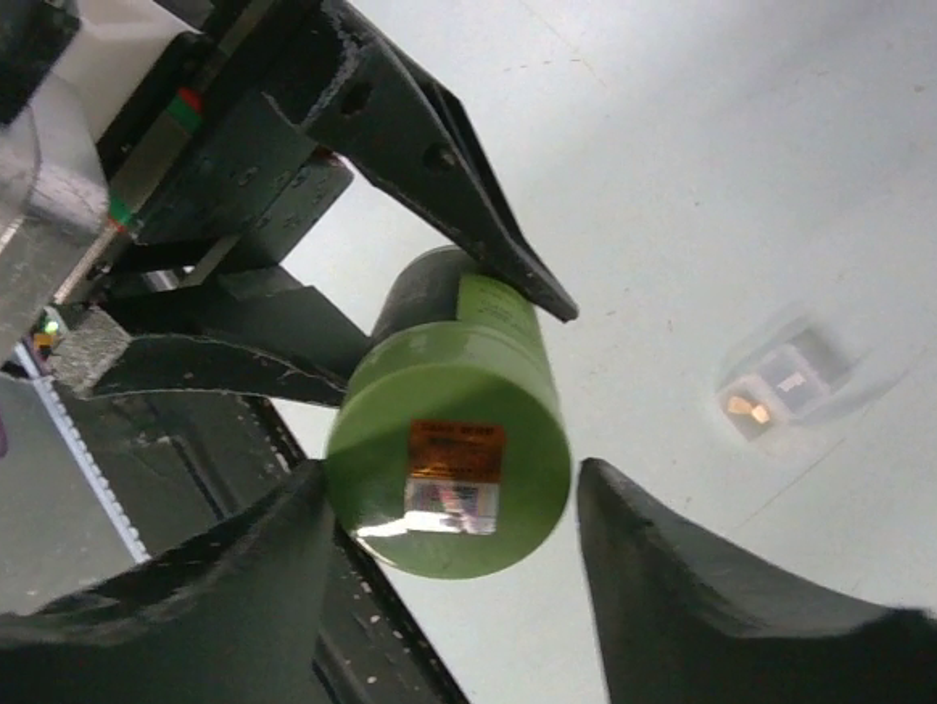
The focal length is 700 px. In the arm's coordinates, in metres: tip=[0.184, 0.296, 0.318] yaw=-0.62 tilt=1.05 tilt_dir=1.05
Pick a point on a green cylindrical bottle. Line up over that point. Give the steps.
Green cylindrical bottle: pixel (449, 455)
Going straight down, the gripper lands at: (455, 469)
Gap right in the picture ≈ 0.002 m
Gap up in the picture ≈ 0.002 m
Picture right, in the arm's axes = (cos(yaw), sin(yaw)) = (cos(-0.62), sin(-0.62)) = (0.814, -0.581)
Picture up, in the arm's axes = (-sin(yaw), cos(yaw)) = (0.581, 0.814)
Move = gap right · picture right + gap up · picture up = 0.002 · (0.814, -0.581) + 0.002 · (0.581, 0.814) = (0.003, 0.000) m
Target = tip + move = (0.184, 0.296) + (0.003, 0.000) = (0.187, 0.296) m
Distance to move = √(0.003² + 0.000²) = 0.003 m
Lined up to begin with (within 0.02 m)? 0.003 < 0.02, so yes
